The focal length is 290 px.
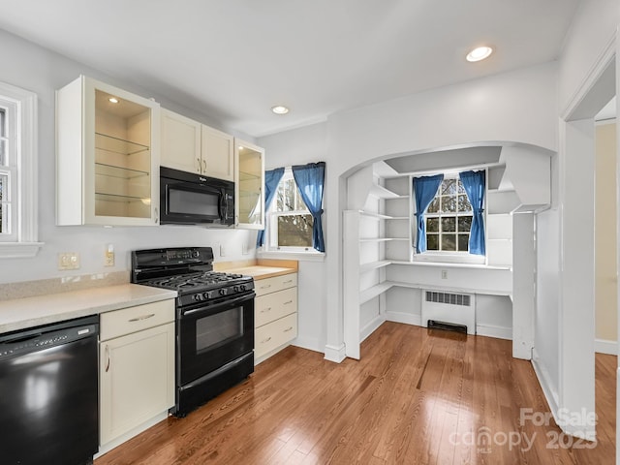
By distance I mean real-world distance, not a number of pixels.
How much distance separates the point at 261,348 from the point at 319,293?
873mm

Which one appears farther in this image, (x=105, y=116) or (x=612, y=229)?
(x=612, y=229)

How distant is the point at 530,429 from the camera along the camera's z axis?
2.06 meters

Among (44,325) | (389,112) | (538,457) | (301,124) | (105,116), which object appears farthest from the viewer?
(301,124)

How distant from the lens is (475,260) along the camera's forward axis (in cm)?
396

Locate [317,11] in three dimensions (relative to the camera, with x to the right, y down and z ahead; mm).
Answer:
(42, -1292, 1721)

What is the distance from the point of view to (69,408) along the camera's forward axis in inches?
63.7

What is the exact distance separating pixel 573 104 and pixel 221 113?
297 centimetres

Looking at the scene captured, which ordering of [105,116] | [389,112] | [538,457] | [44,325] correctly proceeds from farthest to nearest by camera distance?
[389,112] > [105,116] > [538,457] > [44,325]

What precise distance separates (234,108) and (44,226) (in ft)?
6.33

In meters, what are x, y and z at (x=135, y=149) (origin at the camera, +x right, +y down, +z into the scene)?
(-1.40, -0.66, 2.35)

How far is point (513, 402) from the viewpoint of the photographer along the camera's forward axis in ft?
7.79

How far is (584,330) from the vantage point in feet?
6.45

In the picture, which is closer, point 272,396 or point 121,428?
point 121,428

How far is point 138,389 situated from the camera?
6.38ft

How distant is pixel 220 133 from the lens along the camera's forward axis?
2.90 metres

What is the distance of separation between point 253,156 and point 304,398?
2.48m

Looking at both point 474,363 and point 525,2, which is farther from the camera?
point 474,363

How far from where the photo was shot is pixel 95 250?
231 centimetres

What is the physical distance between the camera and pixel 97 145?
7.01 feet

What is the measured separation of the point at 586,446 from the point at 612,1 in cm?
251

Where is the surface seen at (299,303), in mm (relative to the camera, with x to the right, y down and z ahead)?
(-122, 857, 3549)

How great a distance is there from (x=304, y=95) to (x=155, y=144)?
4.59ft
